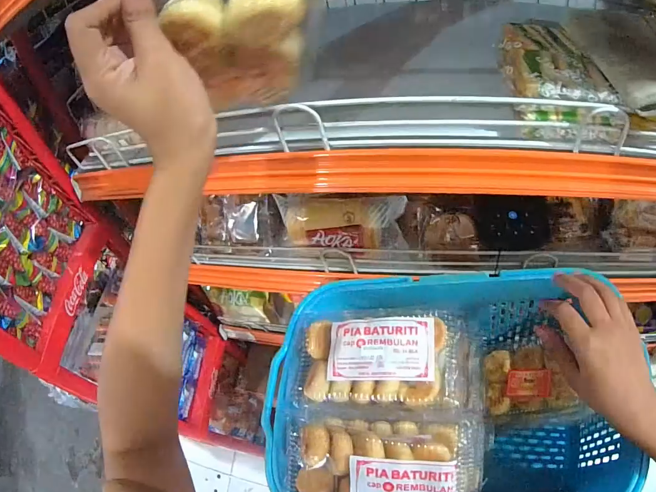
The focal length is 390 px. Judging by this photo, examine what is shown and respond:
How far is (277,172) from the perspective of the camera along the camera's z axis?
0.329 metres

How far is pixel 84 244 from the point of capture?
0.480 meters

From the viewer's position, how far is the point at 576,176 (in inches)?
10.58

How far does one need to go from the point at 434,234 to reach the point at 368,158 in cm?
15.4

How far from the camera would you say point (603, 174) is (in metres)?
0.258

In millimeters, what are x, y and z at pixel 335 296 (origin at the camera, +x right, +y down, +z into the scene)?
(8, 58, 446)

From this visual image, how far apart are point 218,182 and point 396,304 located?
0.237 meters

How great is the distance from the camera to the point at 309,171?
0.322m

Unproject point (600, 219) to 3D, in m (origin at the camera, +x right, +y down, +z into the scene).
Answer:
(0.330, -0.031, 0.386)

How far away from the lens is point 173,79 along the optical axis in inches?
6.85

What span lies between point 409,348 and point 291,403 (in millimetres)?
137

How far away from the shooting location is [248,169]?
1.092ft

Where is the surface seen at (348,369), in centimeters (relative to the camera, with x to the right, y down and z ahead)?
(1.7, 11.8, 35.8)

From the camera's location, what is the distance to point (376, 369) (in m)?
0.348

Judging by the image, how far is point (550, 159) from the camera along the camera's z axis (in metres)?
0.263
